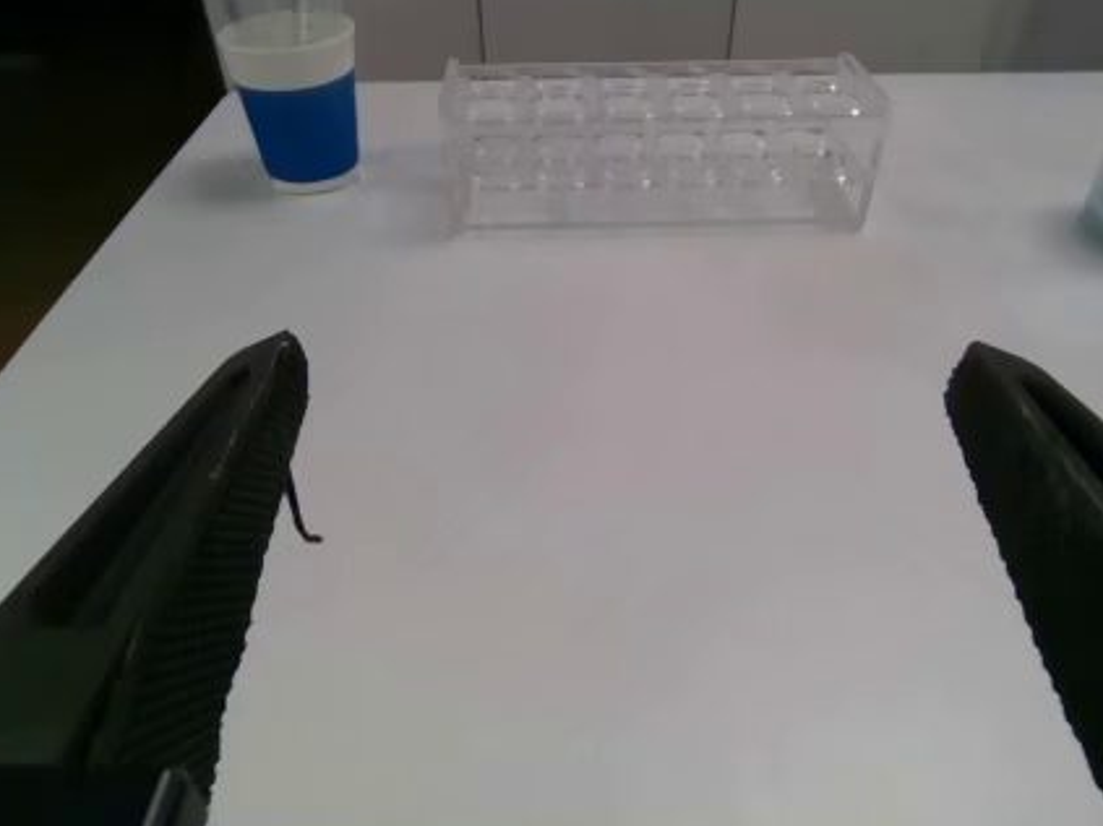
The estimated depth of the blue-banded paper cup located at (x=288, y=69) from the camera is 46.9 cm.
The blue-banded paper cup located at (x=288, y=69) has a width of 6.3 cm.
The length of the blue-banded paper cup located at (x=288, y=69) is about 10.3 cm.
